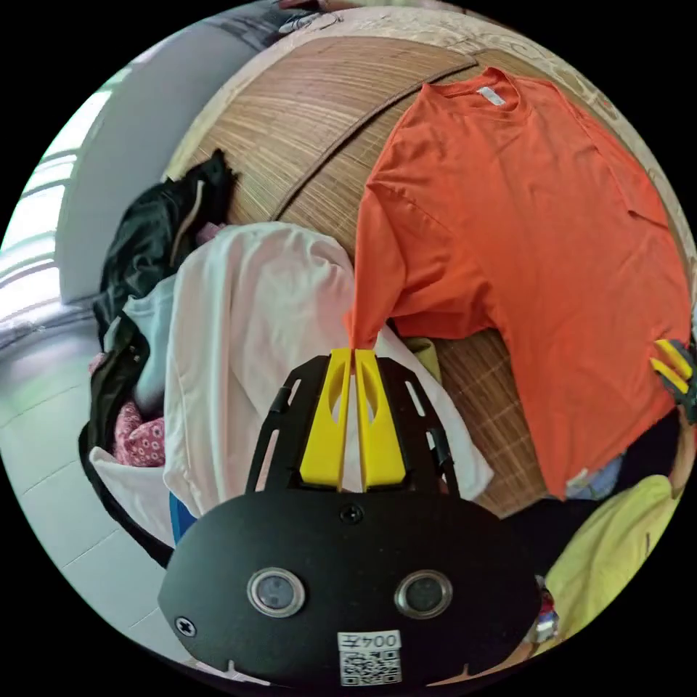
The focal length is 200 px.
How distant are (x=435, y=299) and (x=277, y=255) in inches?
8.24

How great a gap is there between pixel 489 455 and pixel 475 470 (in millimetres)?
39

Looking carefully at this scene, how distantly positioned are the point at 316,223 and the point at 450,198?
0.21 m

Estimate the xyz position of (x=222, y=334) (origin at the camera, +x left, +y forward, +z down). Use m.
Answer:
(0.144, 0.201, -0.024)

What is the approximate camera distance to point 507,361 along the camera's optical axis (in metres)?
0.24

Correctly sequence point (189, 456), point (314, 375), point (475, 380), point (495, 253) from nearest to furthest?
point (314, 375) < point (189, 456) < point (495, 253) < point (475, 380)

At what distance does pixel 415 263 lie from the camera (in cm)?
23.2

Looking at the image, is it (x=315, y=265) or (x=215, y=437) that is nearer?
(x=215, y=437)

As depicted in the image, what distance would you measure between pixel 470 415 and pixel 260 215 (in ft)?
1.70

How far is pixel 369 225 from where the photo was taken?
0.738 feet

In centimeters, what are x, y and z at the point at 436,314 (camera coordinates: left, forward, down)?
(-10.5, 23.7, -5.1)

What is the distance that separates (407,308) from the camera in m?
0.23

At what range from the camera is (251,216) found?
0.33m

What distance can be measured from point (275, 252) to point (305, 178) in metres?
0.17

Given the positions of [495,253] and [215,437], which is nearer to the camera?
[215,437]

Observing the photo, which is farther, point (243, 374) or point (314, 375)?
point (243, 374)

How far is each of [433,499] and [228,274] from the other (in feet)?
0.92

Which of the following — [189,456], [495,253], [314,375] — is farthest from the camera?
[495,253]

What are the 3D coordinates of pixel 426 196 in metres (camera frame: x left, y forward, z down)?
(-0.102, 0.217, -0.216)

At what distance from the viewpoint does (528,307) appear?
206 mm

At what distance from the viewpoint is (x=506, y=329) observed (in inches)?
8.87

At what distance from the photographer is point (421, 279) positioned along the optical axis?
8.92 inches

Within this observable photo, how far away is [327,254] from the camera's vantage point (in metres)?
0.26
